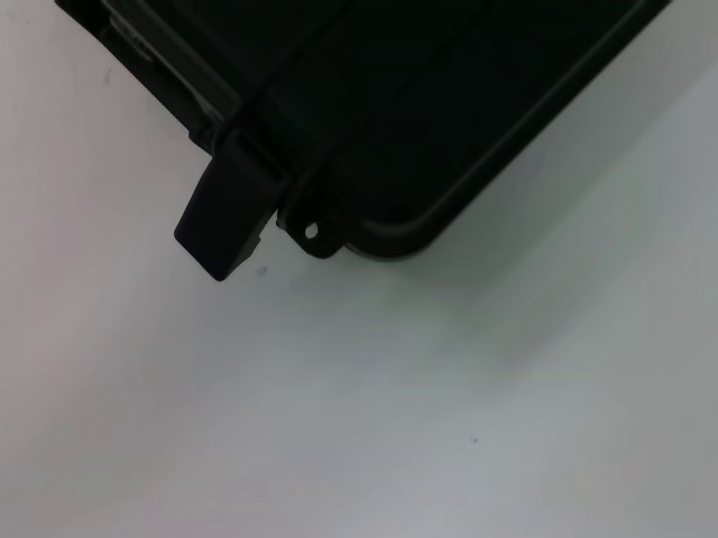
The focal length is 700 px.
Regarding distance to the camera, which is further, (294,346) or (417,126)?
(294,346)

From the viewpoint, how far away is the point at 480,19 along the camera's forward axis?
7.98 inches

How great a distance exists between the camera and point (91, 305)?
1.066ft

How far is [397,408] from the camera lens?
318 millimetres

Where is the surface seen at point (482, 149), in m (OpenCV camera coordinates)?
(0.042, -0.033, 0.204)

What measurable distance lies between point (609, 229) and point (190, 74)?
0.654 feet

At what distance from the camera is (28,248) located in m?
0.328

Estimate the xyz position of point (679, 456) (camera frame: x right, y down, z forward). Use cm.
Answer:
(15.4, 8.9, 32.1)

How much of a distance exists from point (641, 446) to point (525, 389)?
59 millimetres

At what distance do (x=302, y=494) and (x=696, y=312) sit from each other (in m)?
0.197

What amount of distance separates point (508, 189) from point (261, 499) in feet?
0.592

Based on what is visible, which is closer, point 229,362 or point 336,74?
point 336,74

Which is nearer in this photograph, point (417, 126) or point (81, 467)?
point (417, 126)

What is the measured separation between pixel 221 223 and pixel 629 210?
0.195 metres

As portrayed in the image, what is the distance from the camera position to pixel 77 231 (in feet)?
1.072

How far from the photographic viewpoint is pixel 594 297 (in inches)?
12.47

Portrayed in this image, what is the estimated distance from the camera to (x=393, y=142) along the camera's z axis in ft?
0.669

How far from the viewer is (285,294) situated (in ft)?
1.045

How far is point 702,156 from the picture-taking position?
1.031 feet

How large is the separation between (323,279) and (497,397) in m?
0.095

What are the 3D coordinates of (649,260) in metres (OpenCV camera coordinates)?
(0.139, -0.001, 0.316)
